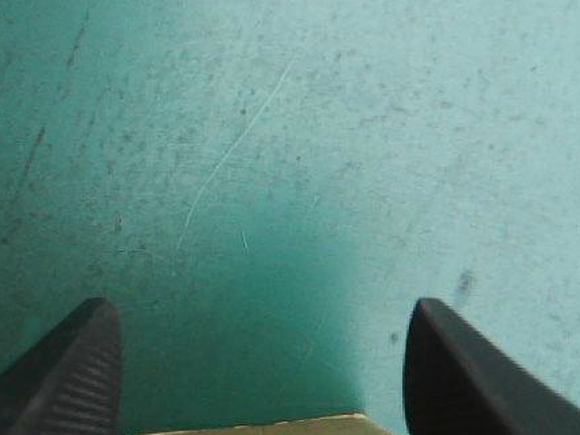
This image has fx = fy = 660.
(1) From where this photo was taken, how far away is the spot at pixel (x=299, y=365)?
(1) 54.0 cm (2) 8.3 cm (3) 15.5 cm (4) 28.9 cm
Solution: (4)
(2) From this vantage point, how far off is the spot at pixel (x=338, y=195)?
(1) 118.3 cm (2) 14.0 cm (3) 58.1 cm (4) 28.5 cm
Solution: (4)
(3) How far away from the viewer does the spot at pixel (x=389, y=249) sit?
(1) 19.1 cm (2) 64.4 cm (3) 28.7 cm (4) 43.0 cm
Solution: (3)
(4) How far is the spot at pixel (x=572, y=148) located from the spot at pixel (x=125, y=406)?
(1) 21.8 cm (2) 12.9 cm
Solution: (1)
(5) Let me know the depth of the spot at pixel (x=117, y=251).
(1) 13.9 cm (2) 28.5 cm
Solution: (2)
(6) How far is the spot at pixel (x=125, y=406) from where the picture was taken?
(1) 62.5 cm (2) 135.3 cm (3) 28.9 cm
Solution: (3)
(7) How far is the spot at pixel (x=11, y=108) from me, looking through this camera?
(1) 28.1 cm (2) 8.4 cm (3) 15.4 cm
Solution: (1)
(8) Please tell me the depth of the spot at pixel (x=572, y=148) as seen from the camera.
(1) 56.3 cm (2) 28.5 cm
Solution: (2)
